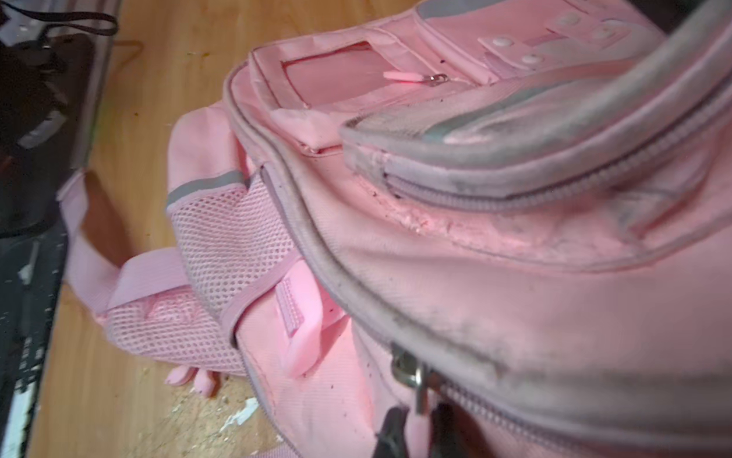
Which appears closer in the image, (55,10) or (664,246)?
(664,246)

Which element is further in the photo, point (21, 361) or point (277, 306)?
point (21, 361)

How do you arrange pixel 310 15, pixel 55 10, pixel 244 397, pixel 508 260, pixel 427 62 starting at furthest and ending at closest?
pixel 55 10 > pixel 310 15 > pixel 244 397 > pixel 427 62 > pixel 508 260

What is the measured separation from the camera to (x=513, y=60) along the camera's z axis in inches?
8.43

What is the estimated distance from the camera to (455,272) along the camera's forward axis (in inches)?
3.52

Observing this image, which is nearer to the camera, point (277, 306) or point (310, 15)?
point (277, 306)

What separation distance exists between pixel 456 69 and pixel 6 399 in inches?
12.82

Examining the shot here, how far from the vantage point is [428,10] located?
0.815ft

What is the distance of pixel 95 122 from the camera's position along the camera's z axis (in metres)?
0.363

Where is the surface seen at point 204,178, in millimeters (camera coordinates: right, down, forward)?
(-81, -25, 213)

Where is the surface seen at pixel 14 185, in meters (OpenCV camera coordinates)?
(-0.261, -0.033, 0.334)

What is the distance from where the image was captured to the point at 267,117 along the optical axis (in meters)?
0.194

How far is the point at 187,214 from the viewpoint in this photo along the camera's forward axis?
20.3cm

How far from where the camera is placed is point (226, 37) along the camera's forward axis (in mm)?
398

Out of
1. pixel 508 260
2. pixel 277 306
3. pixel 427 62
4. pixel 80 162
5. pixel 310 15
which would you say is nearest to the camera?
pixel 508 260

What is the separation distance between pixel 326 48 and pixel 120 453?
246 millimetres

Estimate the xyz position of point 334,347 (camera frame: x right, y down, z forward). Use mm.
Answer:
(-9, 36, 136)

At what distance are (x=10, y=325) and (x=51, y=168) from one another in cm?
11.5

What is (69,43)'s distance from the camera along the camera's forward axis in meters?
0.402

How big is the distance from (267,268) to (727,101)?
0.516 ft

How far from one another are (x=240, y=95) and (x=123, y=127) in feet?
0.654

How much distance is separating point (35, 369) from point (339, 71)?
0.254 metres

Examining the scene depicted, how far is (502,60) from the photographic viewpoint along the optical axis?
20.9 cm
